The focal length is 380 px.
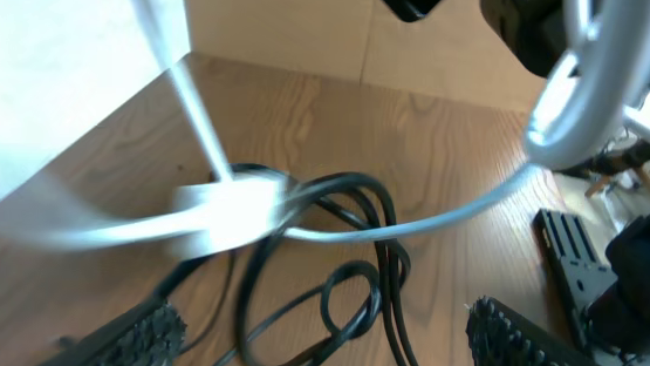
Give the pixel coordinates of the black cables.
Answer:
(383,269)

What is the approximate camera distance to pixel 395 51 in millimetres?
820

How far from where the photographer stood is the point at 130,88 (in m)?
0.72

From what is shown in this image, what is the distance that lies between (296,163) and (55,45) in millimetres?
385

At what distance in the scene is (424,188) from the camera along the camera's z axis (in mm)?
616

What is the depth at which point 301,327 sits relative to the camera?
1.340ft

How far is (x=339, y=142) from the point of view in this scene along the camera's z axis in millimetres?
689

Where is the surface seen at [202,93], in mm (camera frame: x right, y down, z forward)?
(-251, -182, 776)

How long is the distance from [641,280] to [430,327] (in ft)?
0.67

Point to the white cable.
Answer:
(228,208)

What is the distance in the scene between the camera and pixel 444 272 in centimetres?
48.6

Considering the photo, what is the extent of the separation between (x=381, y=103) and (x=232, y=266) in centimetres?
51.0

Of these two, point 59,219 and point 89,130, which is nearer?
point 59,219

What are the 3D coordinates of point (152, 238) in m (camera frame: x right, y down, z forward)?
(-0.217, 0.070, 0.478)

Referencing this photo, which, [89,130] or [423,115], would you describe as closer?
[89,130]

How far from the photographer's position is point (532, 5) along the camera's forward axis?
0.17 metres

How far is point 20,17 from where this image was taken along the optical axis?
0.48 meters

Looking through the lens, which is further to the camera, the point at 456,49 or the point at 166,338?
the point at 456,49

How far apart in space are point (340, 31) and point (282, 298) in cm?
59.8
